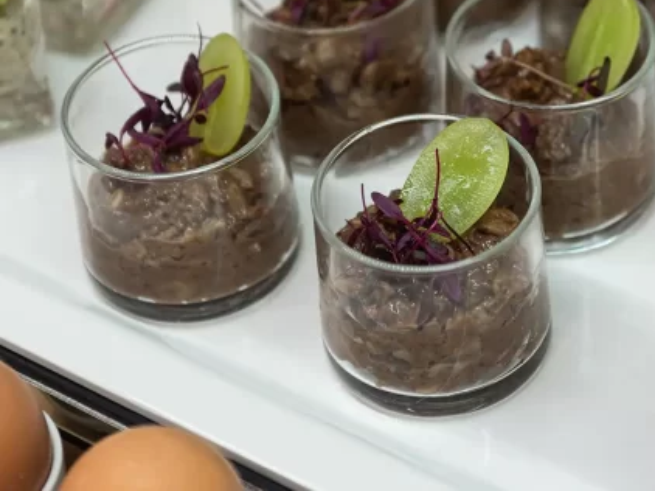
Prompt: Find the real distance, not the image one, between the surface at <267, 170> and the glass base at pixel <444, 401>. Tell me briefly.
Response: It's about 77 millimetres.

Prompt: Depth of the glass base at pixel <444, 401> from the viewer? Tell me briefly.
Response: Close to 562 millimetres.

Prompt: What depth would a depth sensor at the camera report for the glass cup at pixel <429, 305>? Tell me briefly.
Response: 537 millimetres from the camera.

Prompt: How far into the scene is the thin green fruit slice at pixel <228, 98>, counting from the camera? Tell me briefly.
Response: It's about 590 millimetres away.

Prompt: How far is the glass cup at pixel <429, 305> located from the thin green fruit slice at pixel <228, 98>? Tell me briefly.
Response: Roughly 90 millimetres in a straight line.

Prompt: What's the spatial distance between the glass rim at pixel <422, 269> and the surface at <601, 17>? Tell me briefly.
Response: Around 112 millimetres, point to point.

Prompt: what is distance of the glass rim at pixel <422, 269> to the camera
Tell me briefly.
Response: Approximately 530 millimetres.

Prompt: Estimate how far from the lens the surface at <176, 347> is. Tell me briefly.
Response: I'd say 589 millimetres.

